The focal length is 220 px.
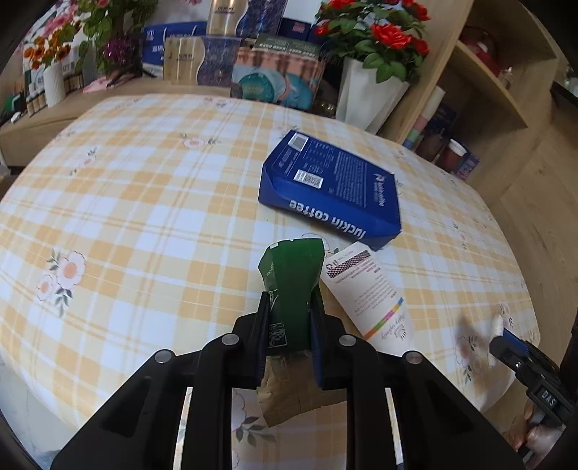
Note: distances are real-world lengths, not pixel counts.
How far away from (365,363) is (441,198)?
45.7cm

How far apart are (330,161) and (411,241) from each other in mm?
148

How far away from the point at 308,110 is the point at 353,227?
386mm

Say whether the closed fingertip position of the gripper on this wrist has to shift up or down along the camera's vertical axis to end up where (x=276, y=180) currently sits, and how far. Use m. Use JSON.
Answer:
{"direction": "up", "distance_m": 0.089}

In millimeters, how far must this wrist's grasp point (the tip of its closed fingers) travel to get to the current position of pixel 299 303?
24

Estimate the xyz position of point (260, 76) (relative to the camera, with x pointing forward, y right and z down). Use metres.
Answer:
(0.387, -0.058, -0.356)

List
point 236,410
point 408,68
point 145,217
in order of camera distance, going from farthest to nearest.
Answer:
point 408,68 > point 145,217 > point 236,410

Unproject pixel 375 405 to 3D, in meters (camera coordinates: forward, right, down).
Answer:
(0.045, 0.024, 0.045)

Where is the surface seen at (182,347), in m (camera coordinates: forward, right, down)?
(0.130, -0.073, 0.075)

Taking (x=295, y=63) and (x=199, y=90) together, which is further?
(x=199, y=90)

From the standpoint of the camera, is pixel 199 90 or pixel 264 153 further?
pixel 199 90

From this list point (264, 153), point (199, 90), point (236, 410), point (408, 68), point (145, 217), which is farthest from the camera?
point (199, 90)

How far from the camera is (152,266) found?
157 mm

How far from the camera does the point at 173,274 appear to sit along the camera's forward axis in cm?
15.9

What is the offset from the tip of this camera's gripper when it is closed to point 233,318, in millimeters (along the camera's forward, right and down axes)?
(23, -39, 23)

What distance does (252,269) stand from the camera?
0.597 ft

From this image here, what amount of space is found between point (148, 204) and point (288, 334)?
0.610ft

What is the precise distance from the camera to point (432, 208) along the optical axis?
0.338 metres

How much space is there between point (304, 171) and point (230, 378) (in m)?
0.199

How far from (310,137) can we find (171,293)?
0.788 ft

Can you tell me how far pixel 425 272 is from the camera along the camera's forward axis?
235 mm

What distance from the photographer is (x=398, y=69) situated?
11.69 inches

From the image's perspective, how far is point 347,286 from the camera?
0.586ft

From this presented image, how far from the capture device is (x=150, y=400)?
0.043 meters

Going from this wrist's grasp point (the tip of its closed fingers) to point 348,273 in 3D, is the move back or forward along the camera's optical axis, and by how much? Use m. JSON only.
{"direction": "forward", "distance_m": 0.055}

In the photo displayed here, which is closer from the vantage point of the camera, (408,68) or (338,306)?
(338,306)

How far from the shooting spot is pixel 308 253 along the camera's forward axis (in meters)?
0.123
